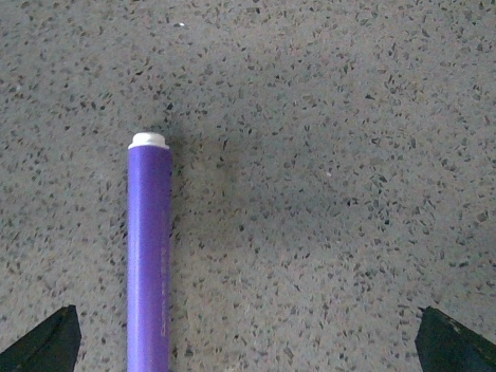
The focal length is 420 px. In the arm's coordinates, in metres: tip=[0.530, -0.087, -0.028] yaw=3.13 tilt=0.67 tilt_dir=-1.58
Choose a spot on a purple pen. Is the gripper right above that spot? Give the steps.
Purple pen: pixel (149, 273)
Where the gripper would land: (227, 314)
Error right in the picture ~ -0.029 m
Error up in the picture ~ 0.015 m
Picture right, in the arm's axes = (cos(yaw), sin(yaw)) = (cos(3.13), sin(3.13)) = (-1.000, 0.012)
Picture up, in the arm's axes = (-sin(yaw), cos(yaw)) = (-0.012, -1.000)
Move = error right * picture right + error up * picture up = -0.029 * (-1.000, 0.012) + 0.015 * (-0.012, -1.000) = (0.029, -0.015) m
Goal = tip + move = (0.530, -0.087) + (0.029, -0.015) = (0.559, -0.102) m
Distance to move = sqrt(0.029**2 + (-0.015)**2) = 0.033 m
Lined up (within 0.02 m)? 0.033 >= 0.02, so no
